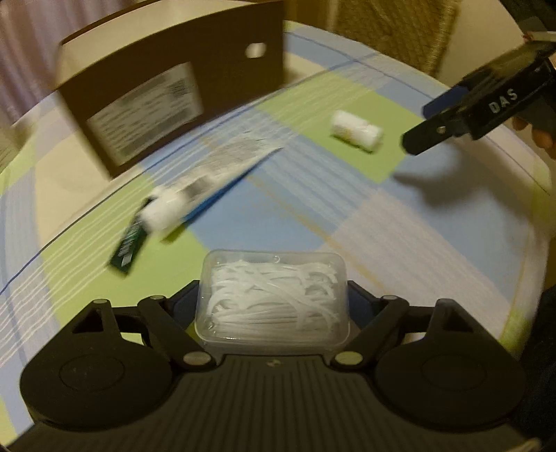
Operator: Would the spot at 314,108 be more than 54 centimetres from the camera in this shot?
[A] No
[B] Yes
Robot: A
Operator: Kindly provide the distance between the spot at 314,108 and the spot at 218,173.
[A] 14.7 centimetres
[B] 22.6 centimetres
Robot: A
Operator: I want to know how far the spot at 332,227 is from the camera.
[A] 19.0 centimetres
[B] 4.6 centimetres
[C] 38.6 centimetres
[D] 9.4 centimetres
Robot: A
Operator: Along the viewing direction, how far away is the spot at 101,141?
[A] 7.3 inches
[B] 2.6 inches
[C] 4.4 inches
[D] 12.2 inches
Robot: A
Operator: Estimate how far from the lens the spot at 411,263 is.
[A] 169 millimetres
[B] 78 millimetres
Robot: A
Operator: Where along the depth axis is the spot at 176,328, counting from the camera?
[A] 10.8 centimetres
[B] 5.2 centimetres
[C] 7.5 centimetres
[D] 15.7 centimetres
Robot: C
